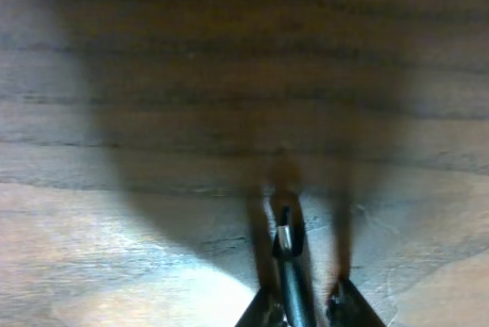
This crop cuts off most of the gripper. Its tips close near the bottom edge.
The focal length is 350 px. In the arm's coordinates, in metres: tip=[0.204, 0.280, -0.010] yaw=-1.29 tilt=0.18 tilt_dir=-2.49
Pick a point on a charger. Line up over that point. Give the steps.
Charger: at (291, 276)
Where the gripper would land: (293, 310)
Error right in the image ≈ 0.000 m
Error up in the image ≈ 0.014 m
Image right, in the arm's axes = (cos(yaw), sin(yaw)) = (cos(-1.29), sin(-1.29)) = (0.277, -0.961)
Image up, in the arm's axes = (-sin(yaw), cos(yaw)) = (0.961, 0.277)
Move = error right × image right + error up × image up = 0.000 × (0.277, -0.961) + 0.014 × (0.961, 0.277) = (0.013, 0.004) m
Target = tip + move = (0.204, 0.280) + (0.013, 0.004) = (0.217, 0.284) m
Length of the move = √(0.013² + 0.004²) = 0.014 m
Lined up to begin with (within 0.02 m)? 0.014 < 0.02, so yes
